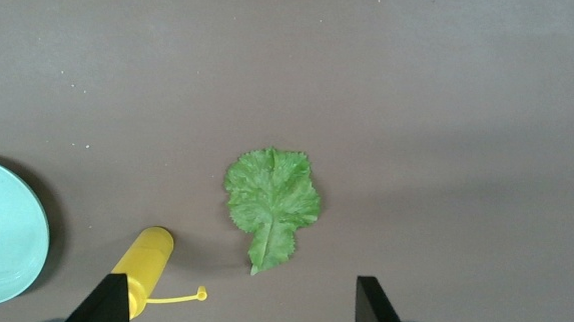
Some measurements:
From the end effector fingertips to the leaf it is 0.331 m.
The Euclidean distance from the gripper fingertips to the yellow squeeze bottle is 0.291 m.
